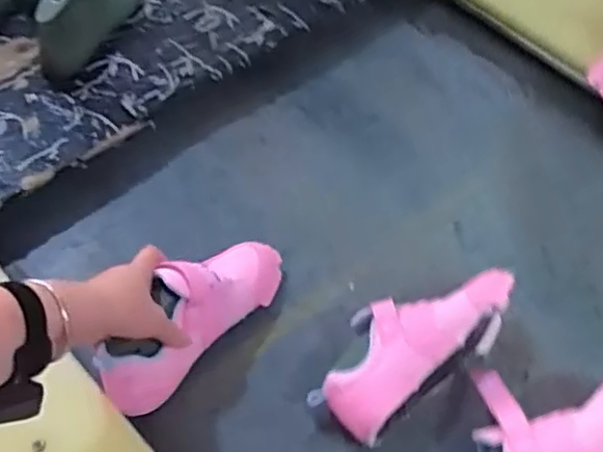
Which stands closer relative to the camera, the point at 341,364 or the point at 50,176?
the point at 341,364

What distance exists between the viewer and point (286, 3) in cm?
101.7

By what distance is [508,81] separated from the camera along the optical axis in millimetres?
1040

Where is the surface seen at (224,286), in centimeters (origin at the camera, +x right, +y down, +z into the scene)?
(-7.8, 6.1, 70.1)

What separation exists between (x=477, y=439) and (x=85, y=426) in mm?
373

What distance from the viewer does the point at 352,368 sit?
0.689 meters

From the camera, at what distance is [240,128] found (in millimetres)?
935

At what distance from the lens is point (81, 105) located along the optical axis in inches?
33.70

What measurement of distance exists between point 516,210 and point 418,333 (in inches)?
10.66

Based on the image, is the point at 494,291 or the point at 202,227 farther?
the point at 202,227

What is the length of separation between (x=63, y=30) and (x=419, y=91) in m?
0.479

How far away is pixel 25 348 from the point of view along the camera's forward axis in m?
0.489

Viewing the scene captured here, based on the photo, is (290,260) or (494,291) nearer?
(494,291)

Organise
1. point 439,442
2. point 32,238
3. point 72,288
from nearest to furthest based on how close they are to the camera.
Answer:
point 72,288
point 439,442
point 32,238

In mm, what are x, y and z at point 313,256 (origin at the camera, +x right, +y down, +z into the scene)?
(14, 37, 847)

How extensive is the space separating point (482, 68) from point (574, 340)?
43.0 cm

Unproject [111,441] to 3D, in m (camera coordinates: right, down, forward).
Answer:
(-0.176, 0.199, 0.628)

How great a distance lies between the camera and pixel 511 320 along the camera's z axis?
80.0 cm

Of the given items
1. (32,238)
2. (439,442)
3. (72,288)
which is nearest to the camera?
(72,288)

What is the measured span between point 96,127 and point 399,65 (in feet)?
1.443

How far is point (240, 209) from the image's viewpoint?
879mm

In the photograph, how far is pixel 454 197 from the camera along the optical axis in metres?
0.896

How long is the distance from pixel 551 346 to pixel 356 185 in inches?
12.12
